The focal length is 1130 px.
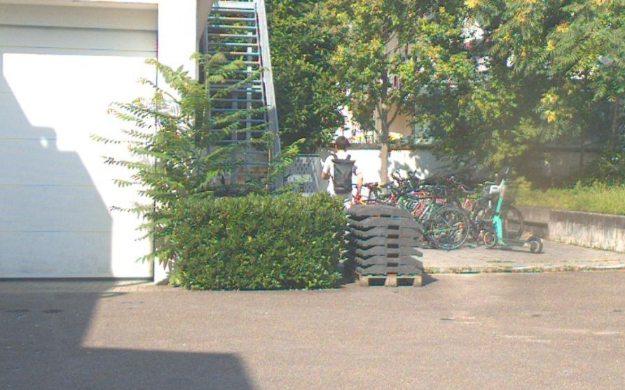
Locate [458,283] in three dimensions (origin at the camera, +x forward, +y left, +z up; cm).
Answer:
(1471, -191, -110)

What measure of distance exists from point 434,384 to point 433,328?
2.92 metres

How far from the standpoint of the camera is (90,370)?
26.9 feet

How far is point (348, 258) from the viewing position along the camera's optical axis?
15.0 meters

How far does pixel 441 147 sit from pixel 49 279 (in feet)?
38.4

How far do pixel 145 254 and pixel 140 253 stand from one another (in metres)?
0.07

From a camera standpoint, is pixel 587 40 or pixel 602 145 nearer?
pixel 587 40

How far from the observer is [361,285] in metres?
14.3

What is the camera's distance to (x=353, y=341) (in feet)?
32.4

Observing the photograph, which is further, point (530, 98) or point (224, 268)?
point (530, 98)

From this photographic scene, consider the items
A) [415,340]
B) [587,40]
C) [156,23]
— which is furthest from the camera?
[587,40]

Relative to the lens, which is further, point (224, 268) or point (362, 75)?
point (362, 75)

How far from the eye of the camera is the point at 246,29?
2324 cm

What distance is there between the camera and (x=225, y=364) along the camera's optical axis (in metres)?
8.69

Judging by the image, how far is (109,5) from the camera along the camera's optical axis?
1578cm

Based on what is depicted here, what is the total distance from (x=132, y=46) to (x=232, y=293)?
4.51 metres

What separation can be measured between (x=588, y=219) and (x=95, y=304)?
33.7ft

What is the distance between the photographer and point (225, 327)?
10524 millimetres

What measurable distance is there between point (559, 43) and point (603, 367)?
14.3 m

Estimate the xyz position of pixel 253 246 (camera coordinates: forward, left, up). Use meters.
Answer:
(13.68, 0.69, -0.58)

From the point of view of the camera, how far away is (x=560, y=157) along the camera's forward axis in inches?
1107

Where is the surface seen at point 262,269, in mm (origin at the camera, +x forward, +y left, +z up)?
(13708, 594, -846)

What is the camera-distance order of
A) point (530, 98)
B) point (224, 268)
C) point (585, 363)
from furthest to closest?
1. point (530, 98)
2. point (224, 268)
3. point (585, 363)
